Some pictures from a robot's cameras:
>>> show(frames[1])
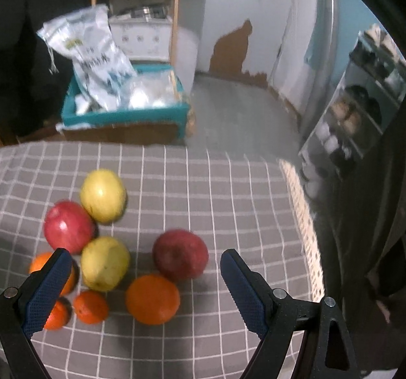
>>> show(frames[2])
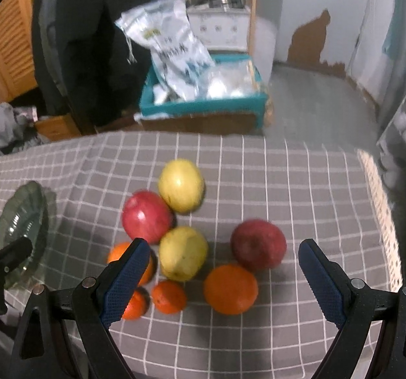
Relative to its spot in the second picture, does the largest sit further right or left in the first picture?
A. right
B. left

B. left

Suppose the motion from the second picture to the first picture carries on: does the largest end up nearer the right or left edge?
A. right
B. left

B. left

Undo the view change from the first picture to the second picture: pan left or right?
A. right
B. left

A. right

